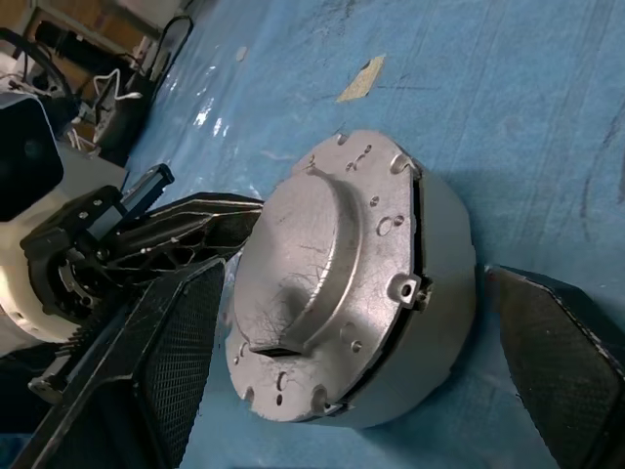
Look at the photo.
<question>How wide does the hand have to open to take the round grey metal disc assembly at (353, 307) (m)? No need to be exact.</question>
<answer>0.07 m</answer>
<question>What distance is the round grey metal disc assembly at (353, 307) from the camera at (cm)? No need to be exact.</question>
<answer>9 cm</answer>
